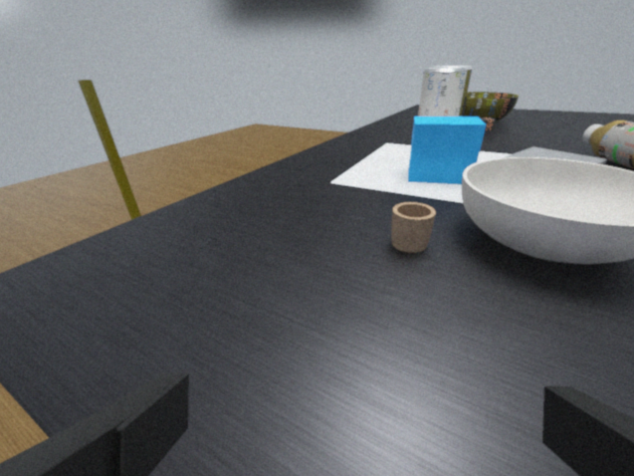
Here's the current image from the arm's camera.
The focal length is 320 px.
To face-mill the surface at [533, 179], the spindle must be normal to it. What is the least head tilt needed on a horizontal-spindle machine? roughly 22 degrees
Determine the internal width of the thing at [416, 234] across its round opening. roughly 3 cm
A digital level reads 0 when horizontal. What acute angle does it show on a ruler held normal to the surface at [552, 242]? roughly 20 degrees
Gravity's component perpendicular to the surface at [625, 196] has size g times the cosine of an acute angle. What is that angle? roughly 70 degrees
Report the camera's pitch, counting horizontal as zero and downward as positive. roughly 29 degrees
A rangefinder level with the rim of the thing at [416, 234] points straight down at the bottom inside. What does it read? roughly 3 cm
